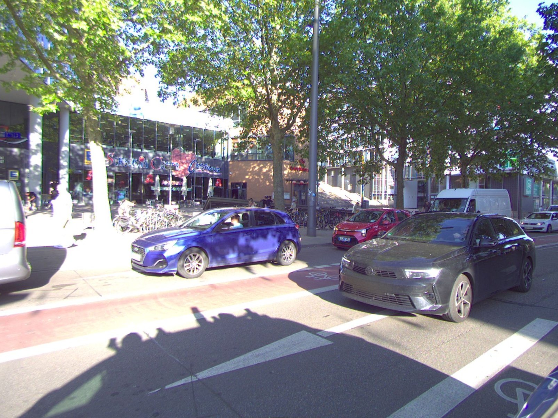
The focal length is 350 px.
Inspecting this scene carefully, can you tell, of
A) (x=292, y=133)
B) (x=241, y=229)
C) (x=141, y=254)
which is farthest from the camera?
(x=292, y=133)

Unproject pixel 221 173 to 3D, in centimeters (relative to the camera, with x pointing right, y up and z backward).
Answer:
(-759, 460, -4603)

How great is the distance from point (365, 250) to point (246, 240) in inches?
139

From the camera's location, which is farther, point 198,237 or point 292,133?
point 292,133

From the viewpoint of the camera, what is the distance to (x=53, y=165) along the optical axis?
113 ft

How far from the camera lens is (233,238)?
25.6ft

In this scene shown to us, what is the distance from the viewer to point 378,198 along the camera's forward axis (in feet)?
240

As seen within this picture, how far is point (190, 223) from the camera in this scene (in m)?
8.07

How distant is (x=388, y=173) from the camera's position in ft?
233

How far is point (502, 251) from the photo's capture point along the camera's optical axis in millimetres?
5363

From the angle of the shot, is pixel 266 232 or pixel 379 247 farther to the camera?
pixel 266 232

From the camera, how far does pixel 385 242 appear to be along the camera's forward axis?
212 inches

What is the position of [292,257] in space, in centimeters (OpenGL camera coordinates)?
(34, -123, -903)

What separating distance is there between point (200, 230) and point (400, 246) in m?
4.16

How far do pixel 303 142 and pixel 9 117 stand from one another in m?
39.8

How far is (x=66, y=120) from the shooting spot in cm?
3411

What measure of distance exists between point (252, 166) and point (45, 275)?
3870 centimetres

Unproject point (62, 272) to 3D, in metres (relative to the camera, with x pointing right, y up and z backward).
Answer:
(-4.66, -1.31, -7.47)

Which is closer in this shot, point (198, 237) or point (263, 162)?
point (198, 237)

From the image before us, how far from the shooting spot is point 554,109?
88.3 ft

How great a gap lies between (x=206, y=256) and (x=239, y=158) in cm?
3964

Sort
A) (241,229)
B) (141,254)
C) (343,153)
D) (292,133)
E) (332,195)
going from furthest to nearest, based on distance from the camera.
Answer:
(332,195)
(343,153)
(292,133)
(241,229)
(141,254)

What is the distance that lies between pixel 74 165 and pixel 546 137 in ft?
143
